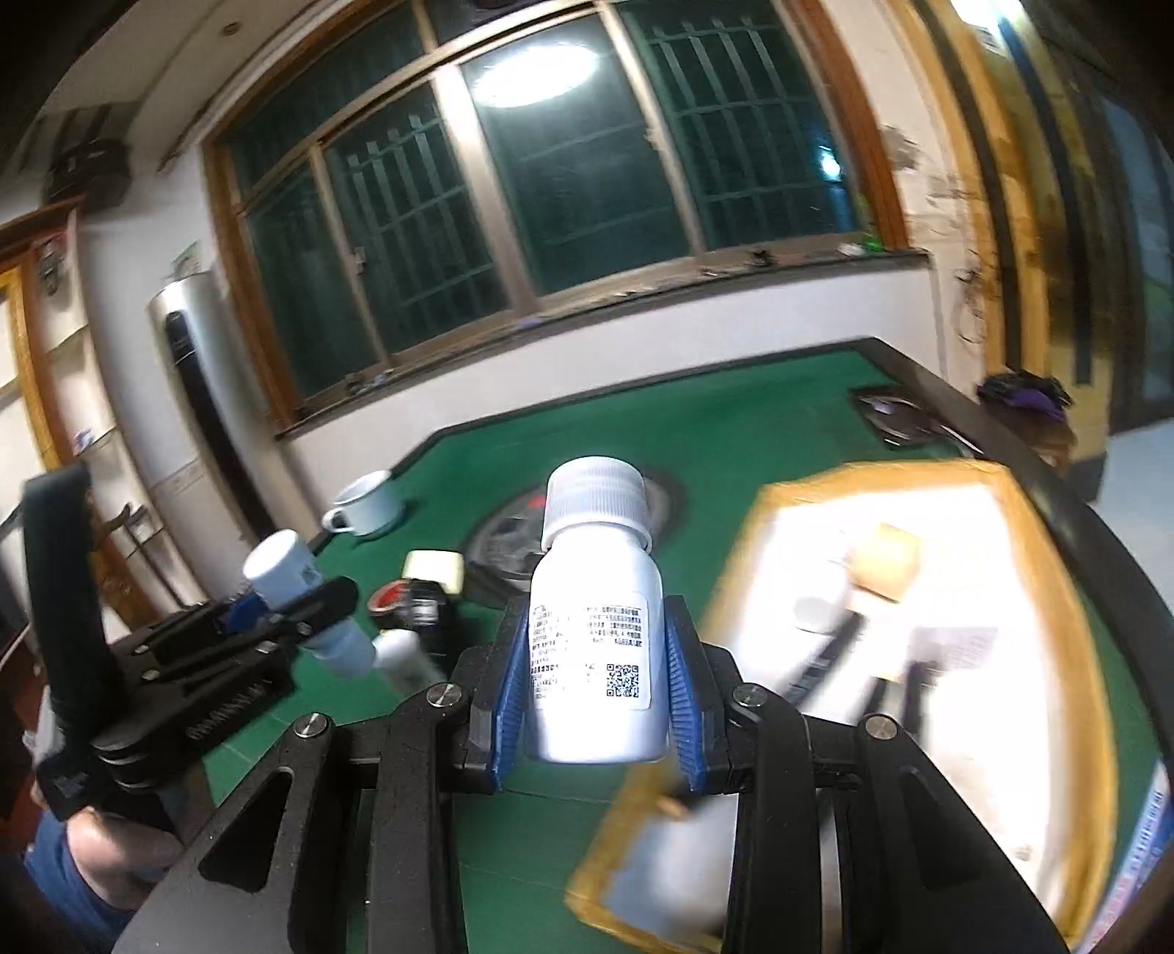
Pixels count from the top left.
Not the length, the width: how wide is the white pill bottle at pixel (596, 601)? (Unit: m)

0.031 m

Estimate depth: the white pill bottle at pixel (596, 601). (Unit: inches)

3.8 in

